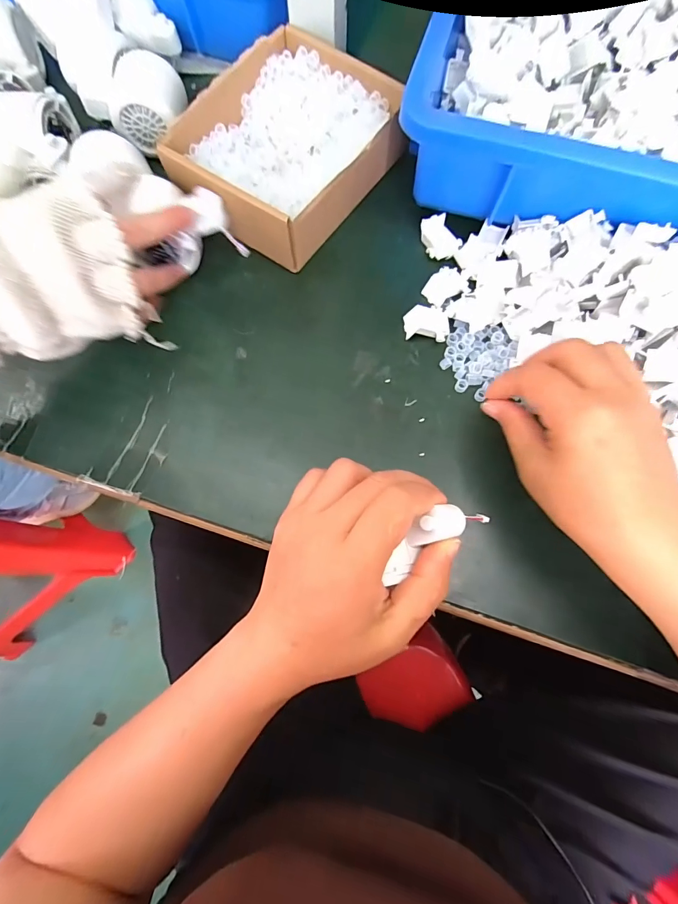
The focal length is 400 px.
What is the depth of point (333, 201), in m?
0.32
